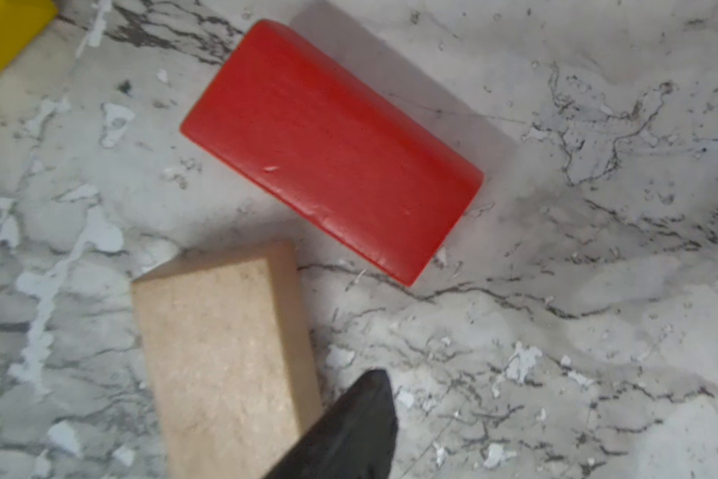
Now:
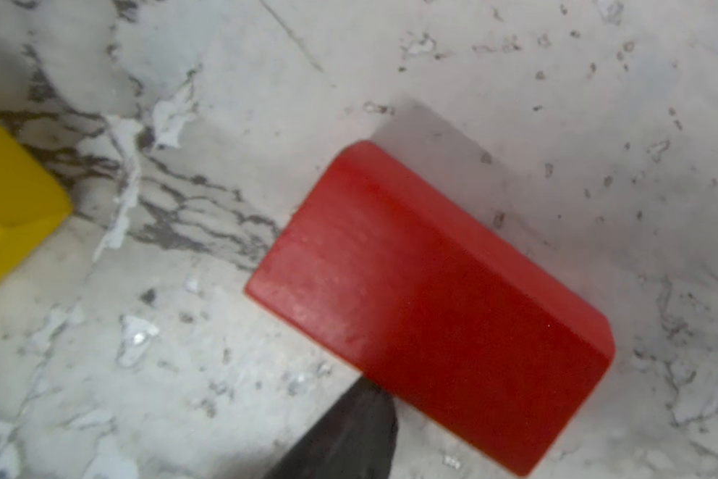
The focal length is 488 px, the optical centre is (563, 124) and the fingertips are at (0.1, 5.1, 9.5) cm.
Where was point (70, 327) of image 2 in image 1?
[58, 115]
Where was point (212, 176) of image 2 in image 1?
out of view
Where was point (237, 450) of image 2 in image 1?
[206, 217]
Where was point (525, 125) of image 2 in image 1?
out of view
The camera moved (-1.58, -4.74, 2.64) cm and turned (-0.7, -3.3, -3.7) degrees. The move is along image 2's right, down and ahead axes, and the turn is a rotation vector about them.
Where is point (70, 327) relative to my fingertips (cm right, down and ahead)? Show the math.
Same point in image 1: (58, 115)
Lens distortion: small
With the camera's turn undone = (58, 115) rotated by (0.7, 3.3, 3.7) degrees = (114, 80)
Shift in y = 80 - 327 = -247 px
Pixels from centre = 80 - 124 = -44 px
Depth = (focal length * move down - pixels from centre * move ahead) / shift = (488 * (-4.74) - (-44) * 2.64) / (-247) = (-2313.12 - (-116.16)) / (-247) = -2196.96 / (-247) = 8.9 cm
Right of the camera: about -9.0 cm
Down from the camera: about 3.5 cm
Offset = (right, down, depth) - fingertips = (-9.0, 3.5, 8.9) - (0.1, 5.1, 9.5) = (-9.1, -1.6, -0.6) cm
Would the fingertips close on that exact spot? no
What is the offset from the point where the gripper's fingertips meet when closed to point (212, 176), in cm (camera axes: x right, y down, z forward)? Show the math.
Same point in image 1: out of view, so can't triangulate
Depth by eye: about 9.4 cm
Right of the camera = (x - centre x) * depth / focal length = (212 - 563) * 9.4 / 488 = -6.8 cm
Down from the camera = (y - centre y) * depth / focal length = (176 - 124) * 9.4 / 488 = 1.0 cm
Offset = (right, down, depth) - fingertips = (-6.8, 1.0, 9.4) - (0.1, 5.1, 9.5) = (-6.9, -4.1, -0.1) cm
Would the fingertips close on that exact spot? no
